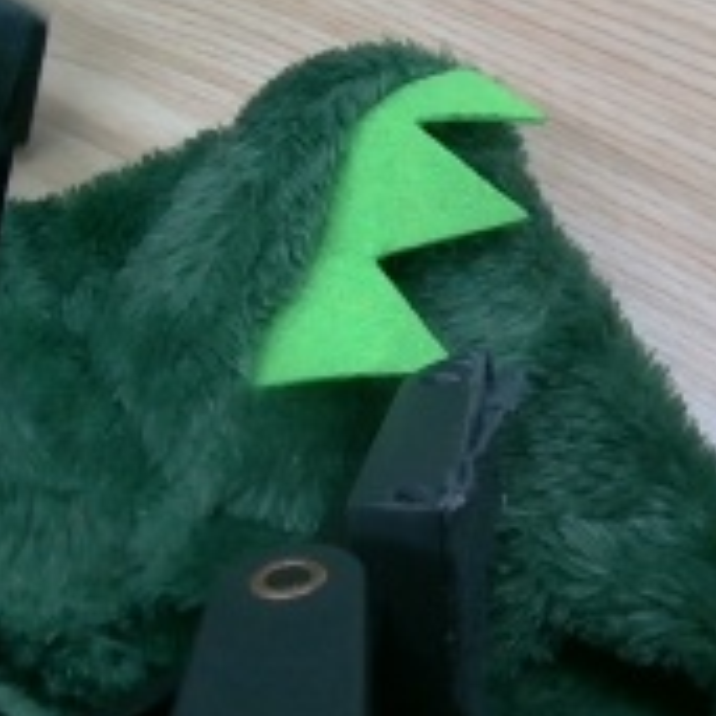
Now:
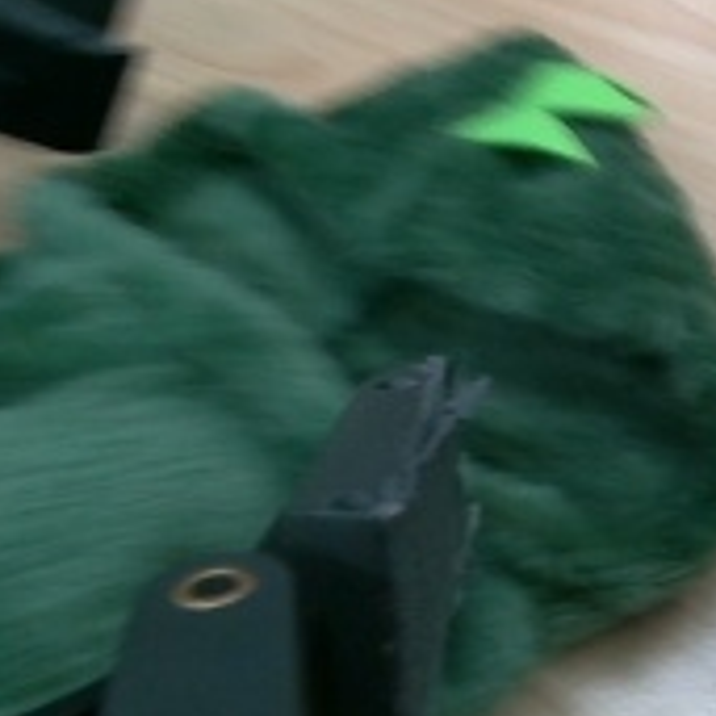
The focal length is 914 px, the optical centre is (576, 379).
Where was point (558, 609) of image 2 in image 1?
moved
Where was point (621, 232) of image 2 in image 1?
moved
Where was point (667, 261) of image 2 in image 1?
moved
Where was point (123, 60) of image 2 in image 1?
moved
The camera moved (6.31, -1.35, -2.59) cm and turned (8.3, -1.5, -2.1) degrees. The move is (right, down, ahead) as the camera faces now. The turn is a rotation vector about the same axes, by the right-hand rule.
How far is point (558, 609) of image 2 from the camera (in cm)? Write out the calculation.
In image 1: it moved, so can't triangulate
Depth by eye ≈ 13.0 cm
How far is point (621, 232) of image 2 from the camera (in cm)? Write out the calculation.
In image 1: it moved, so can't triangulate
Depth by eye ≈ 14.5 cm
